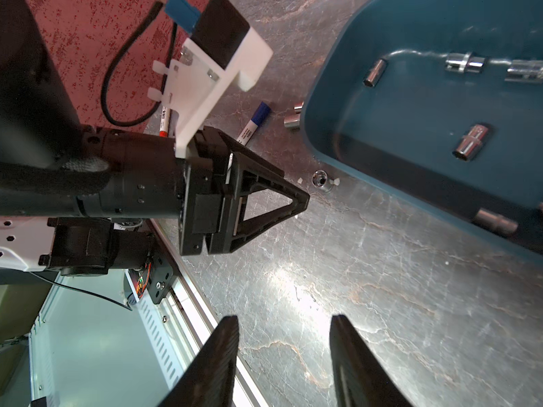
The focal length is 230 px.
Question: Give the depth of pixel (307, 65) relative to the camera. I need it in meters. Just the number.
Answer: 0.329

Question: Give me the range from the camera to pixel (129, 103). I need it in meters. Just the number.
Answer: 0.594

Question: Work out how far pixel (474, 184) is from the camera's viewpoint. I need it in meters. Just the number.
Answer: 0.191

